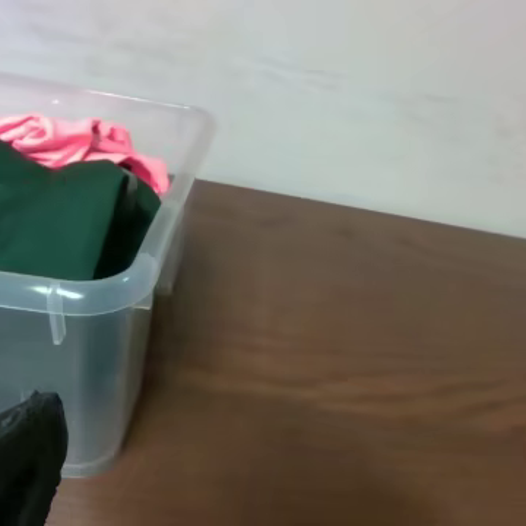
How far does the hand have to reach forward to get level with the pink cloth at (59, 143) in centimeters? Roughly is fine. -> Approx. 25 cm
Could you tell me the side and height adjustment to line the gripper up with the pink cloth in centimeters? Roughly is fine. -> 16 cm left, then 1 cm up
